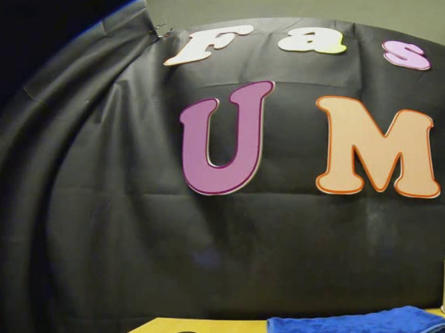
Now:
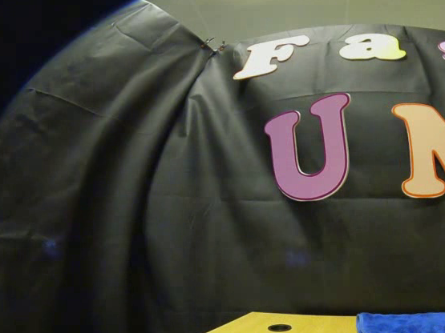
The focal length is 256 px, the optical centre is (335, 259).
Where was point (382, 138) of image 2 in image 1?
[303, 130]
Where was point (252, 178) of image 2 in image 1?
[159, 170]
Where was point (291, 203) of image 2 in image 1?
[198, 198]
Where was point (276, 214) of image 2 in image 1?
[181, 210]
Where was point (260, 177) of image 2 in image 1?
[168, 168]
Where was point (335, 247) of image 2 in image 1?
[241, 246]
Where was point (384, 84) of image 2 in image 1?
[315, 76]
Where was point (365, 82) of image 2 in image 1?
[295, 73]
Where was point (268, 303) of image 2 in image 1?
[173, 308]
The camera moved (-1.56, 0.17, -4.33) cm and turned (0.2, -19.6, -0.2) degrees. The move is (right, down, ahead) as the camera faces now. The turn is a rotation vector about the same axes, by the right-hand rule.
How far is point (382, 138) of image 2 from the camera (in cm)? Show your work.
Same point in image 1: (303, 130)
Lens distortion: too large to triangulate
Depth ≈ 64.3 cm
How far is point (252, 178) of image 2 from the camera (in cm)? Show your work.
Same point in image 1: (159, 170)
Lens distortion: too large to triangulate
Depth ≈ 69.9 cm
